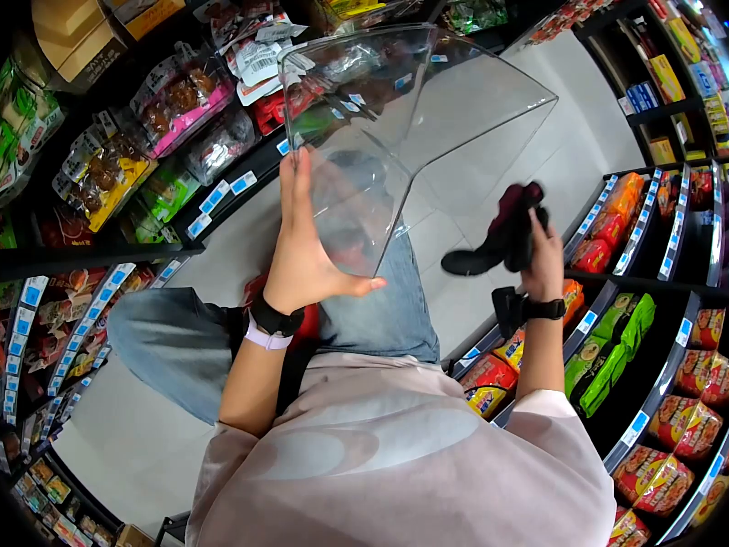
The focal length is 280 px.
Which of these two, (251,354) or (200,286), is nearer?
(251,354)

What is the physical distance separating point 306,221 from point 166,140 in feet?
1.179

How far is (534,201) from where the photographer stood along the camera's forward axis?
1.005 ft

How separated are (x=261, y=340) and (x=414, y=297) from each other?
9.71 inches

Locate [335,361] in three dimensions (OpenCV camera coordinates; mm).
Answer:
(-41, 123, 374)

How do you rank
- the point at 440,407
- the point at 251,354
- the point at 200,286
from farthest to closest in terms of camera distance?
the point at 200,286 > the point at 251,354 > the point at 440,407

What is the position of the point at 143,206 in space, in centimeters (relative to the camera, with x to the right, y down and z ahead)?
(-61.3, -17.4, 57.5)

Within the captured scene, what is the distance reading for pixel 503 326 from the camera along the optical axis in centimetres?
34.4

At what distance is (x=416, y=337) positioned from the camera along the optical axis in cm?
42.5

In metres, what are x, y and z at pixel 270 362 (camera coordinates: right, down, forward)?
(-0.105, 0.101, 0.292)

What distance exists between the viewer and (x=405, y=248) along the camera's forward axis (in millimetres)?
443

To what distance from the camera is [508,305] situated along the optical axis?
0.332 m

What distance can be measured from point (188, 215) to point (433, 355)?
0.763 m

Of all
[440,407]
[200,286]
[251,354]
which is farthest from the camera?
[200,286]

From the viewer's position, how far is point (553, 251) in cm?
29.6

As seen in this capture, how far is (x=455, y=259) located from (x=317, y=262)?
0.735 ft

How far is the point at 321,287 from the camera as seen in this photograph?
26.7 cm

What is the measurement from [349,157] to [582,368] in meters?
0.773

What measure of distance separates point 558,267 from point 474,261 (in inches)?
5.04

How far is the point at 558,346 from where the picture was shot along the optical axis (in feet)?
0.989

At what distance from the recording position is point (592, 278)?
800mm

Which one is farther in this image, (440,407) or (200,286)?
(200,286)
